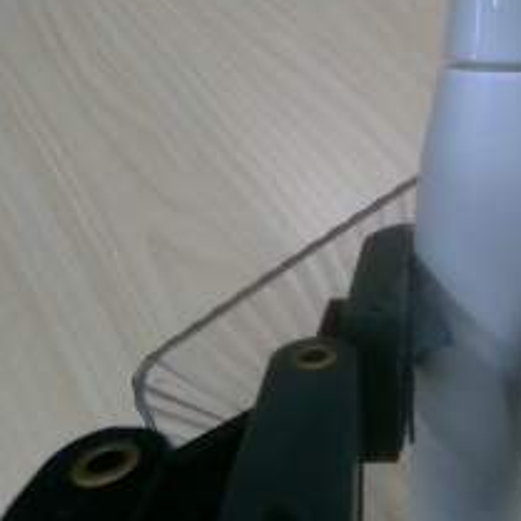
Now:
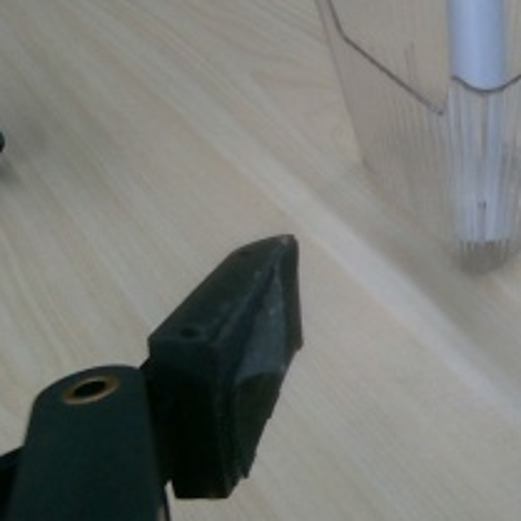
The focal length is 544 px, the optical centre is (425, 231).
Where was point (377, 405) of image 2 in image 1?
out of view
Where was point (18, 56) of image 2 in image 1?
out of view
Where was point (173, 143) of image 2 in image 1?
[21, 362]
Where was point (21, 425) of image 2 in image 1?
out of view
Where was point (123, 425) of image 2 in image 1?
on the gripper
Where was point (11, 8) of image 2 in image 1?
out of view
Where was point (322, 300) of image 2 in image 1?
out of view
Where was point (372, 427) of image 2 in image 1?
out of view
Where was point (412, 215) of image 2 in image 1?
out of view
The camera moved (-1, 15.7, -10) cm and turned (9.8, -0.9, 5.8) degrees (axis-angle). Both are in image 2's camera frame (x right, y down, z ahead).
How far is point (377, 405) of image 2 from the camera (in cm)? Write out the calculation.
In image 1: out of view, so can't triangulate
Depth by eye ≈ 21.1 cm
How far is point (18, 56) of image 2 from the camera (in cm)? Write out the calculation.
In image 1: out of view, so can't triangulate
Depth by eye ≈ 37.2 cm
